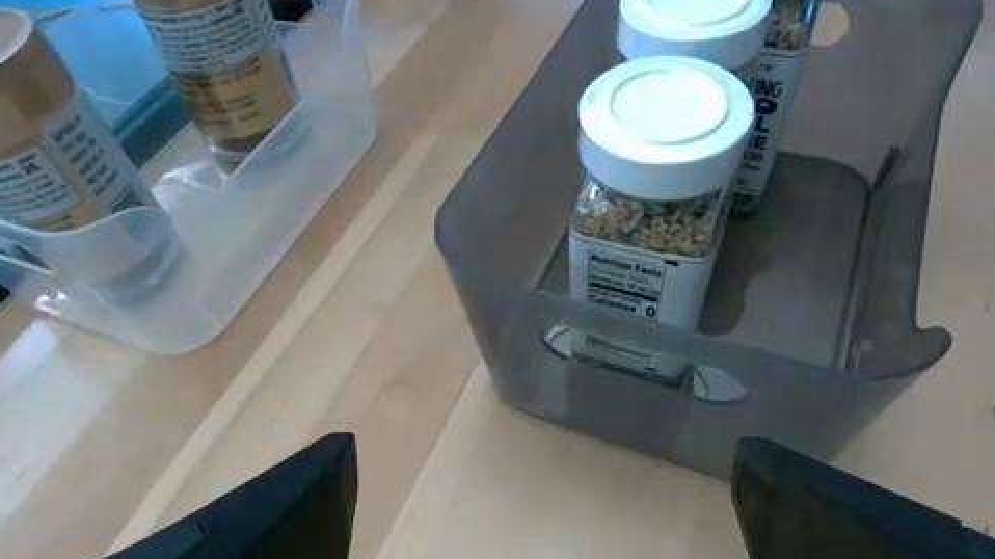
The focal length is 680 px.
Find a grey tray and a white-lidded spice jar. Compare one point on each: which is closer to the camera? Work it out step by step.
Grey tray: at (790, 277), depth: about 27.5 cm
White-lidded spice jar: at (665, 104), depth: about 17.7 cm
Comparison: 17.7 < 27.5
Answer: white-lidded spice jar
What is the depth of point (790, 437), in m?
0.190
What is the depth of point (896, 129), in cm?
27.8
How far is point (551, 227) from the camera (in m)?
0.293
